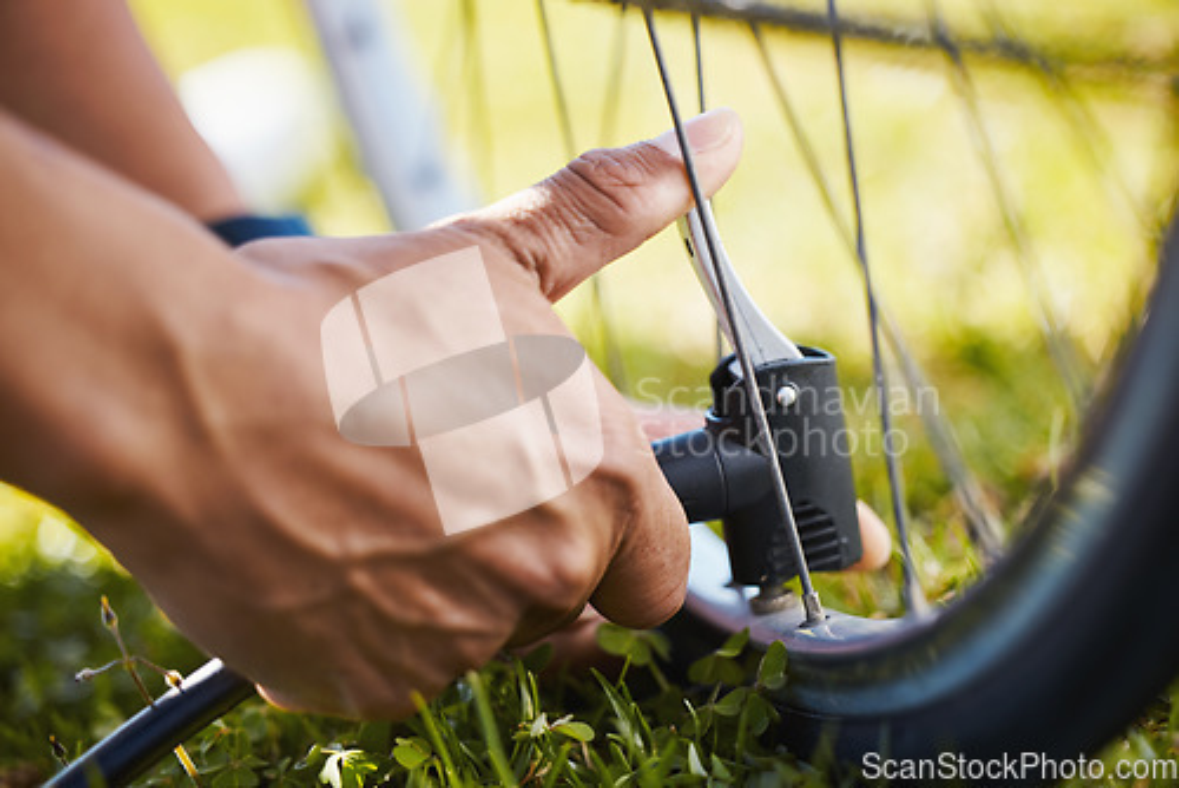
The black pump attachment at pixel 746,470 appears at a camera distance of 39.6cm.
